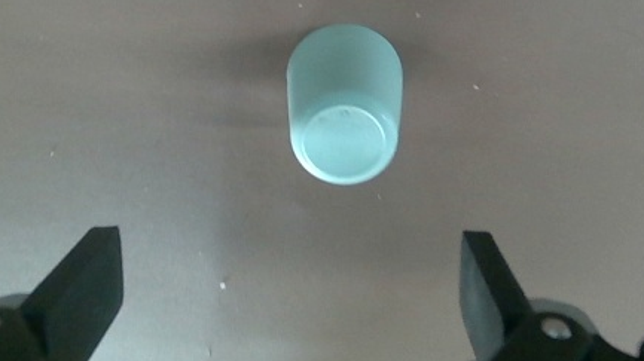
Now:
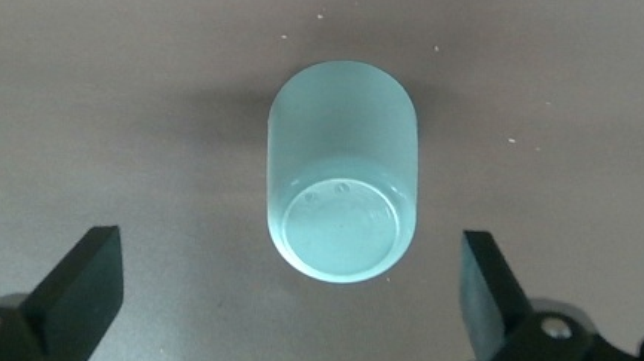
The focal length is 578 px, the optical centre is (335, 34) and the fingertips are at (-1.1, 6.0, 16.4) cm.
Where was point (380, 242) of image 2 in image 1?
[371, 153]
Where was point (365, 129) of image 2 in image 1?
[361, 74]
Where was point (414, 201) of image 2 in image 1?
[397, 124]
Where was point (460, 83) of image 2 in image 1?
[436, 43]
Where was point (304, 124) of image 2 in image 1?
[315, 70]
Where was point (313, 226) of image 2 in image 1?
[323, 140]
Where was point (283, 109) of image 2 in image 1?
[299, 61]
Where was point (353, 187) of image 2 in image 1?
[353, 112]
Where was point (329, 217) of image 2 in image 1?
[335, 134]
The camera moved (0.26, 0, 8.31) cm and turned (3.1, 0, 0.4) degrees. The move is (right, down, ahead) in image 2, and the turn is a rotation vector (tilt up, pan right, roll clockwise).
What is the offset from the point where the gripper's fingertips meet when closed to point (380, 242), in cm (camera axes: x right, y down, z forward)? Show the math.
Same point in image 1: (371, 153)
Lens distortion: small
Without the rotation = (371, 153) rotated by (-3.1, 0, -0.4) degrees = (372, 186)
Shift in y = 186 - 242 = -56 px
Pixels from centre = 186 - 34 = 152 px
Depth = (focal length * move down - pixels from centre * move ahead) / shift = (578 * 0 - 152 * 8.31) / (-56) = (0 - 1263.12) / (-56) = -1263.12 / (-56) = 22.6 cm
Right of the camera = (x - centre x) * depth / focal length = (380 - 335) * 22.6 / 578 = 1.8 cm
Down from the camera = (y - centre y) * depth / focal length = (242 - 34) * 22.6 / 578 = 8.1 cm
Offset = (right, down, depth) - fingertips = (1.8, 8.1, 22.6) - (-1.1, 6.0, 16.4) = (2.9, 2.1, 6.2) cm
Would closing now pinch that exact spot? no
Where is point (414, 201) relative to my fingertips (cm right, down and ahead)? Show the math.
Same point in image 1: (397, 124)
Lens distortion: small
Without the rotation = (397, 124) rotated by (-3.1, 0, -0.4) degrees = (398, 156)
Shift in y = 156 - 201 = -45 px
Pixels from centre = 156 - 34 = 122 px
Depth = (focal length * move down - pixels from centre * move ahead) / shift = (578 * 0 - 122 * 8.31) / (-45) = (0 - 1013.82) / (-45) = -1013.82 / (-45) = 22.5 cm
Right of the camera = (x - centre x) * depth / focal length = (414 - 335) * 22.5 / 578 = 3.1 cm
Down from the camera = (y - centre y) * depth / focal length = (201 - 34) * 22.5 / 578 = 6.5 cm
Offset = (right, down, depth) - fingertips = (3.1, 6.5, 22.5) - (-1.1, 6.0, 16.4) = (4.2, 0.5, 6.1) cm
Would closing now pinch that exact spot? no
